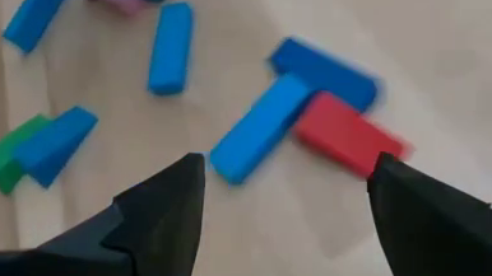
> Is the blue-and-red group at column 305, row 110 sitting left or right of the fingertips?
right
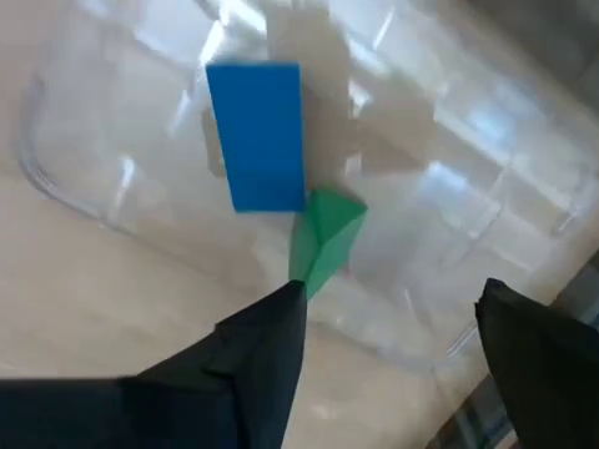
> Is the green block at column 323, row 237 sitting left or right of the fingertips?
left
